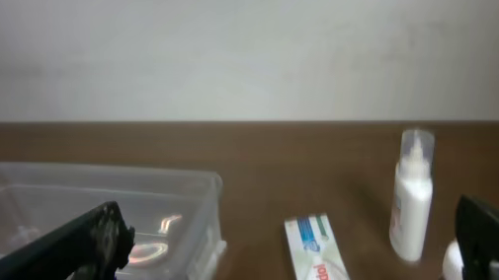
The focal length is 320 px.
Is the white bottle located at (414, 184) less than 0.4 metres from where the fingers end?
(a) Yes
(b) No
a
